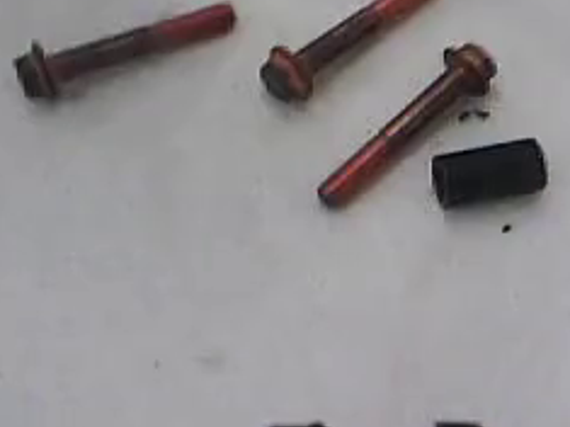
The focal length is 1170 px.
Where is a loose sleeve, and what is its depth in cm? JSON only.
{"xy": [488, 173], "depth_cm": 38.0}
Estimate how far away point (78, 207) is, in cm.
37.8
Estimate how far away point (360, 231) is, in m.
0.380
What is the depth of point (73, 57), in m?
0.392
